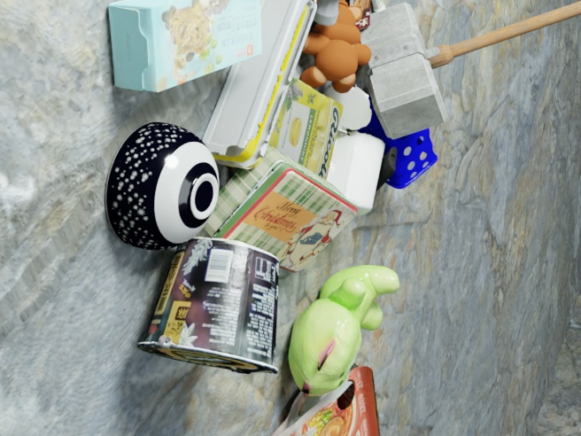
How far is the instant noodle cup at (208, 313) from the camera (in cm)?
79.7
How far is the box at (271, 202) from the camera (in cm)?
91.5
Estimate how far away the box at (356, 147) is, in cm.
106.3
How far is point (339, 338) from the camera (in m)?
1.035
